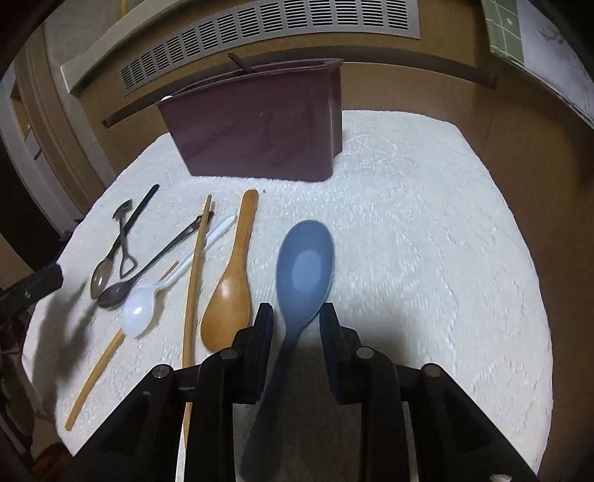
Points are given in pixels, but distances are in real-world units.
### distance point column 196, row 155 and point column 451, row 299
26.6 centimeters.

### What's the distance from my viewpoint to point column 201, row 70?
28.6 centimeters.

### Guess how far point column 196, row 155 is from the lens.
21.8 centimeters.

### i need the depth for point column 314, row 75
12.2 centimeters.

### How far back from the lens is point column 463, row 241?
13.8 centimeters.

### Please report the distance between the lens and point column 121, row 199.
25.9 centimeters.

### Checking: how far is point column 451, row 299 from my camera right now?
11.6 centimeters.

